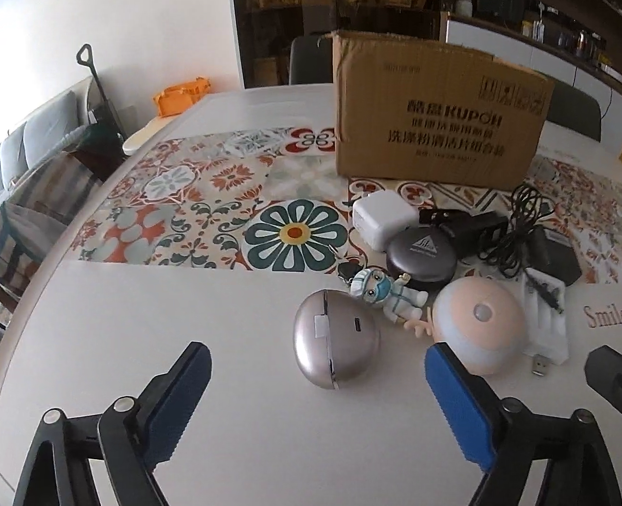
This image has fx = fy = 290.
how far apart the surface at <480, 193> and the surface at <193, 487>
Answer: 37 centimeters
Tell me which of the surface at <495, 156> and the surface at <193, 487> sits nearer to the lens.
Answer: the surface at <193, 487>
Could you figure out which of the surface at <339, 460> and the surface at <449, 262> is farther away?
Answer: the surface at <449, 262>
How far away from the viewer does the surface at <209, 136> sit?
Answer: 43 centimeters
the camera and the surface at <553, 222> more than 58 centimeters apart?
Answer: no
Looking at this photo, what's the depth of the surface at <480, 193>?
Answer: 29 centimeters
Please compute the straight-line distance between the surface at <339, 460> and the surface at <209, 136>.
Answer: 47 centimeters
